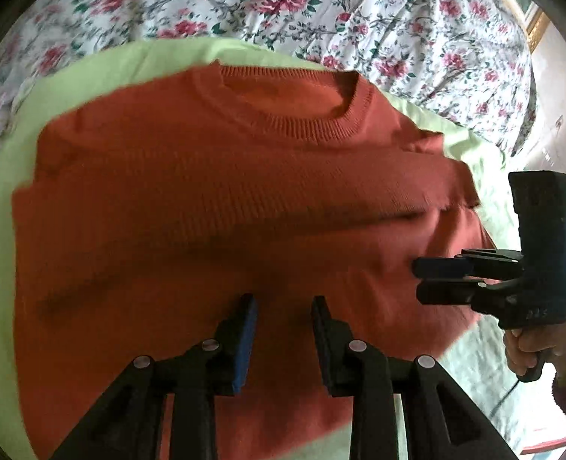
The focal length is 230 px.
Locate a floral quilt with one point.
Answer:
(382, 38)

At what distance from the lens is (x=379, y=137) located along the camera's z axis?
21.9 centimetres

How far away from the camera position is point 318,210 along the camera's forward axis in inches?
5.61

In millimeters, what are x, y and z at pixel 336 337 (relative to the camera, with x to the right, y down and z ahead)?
(22, 43, 86)

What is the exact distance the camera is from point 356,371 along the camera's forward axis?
69 mm

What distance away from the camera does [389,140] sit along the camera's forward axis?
0.23m

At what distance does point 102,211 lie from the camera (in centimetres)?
10.8

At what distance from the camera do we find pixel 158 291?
11.1cm

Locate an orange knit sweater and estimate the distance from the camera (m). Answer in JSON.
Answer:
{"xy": [199, 200], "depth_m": 0.123}

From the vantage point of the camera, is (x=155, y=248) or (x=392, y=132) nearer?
(x=155, y=248)

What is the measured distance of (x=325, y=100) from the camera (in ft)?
0.68

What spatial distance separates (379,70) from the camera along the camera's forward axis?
24.2cm

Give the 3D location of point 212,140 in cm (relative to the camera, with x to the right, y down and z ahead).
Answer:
(-5.2, -6.6, 15.6)

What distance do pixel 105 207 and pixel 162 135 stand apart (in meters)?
0.07

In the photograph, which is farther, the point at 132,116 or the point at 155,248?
the point at 132,116

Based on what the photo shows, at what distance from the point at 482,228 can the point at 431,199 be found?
142mm

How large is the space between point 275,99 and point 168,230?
0.15m

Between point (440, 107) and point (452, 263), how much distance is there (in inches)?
11.97

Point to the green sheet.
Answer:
(99, 70)

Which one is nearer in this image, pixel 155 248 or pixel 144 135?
pixel 155 248
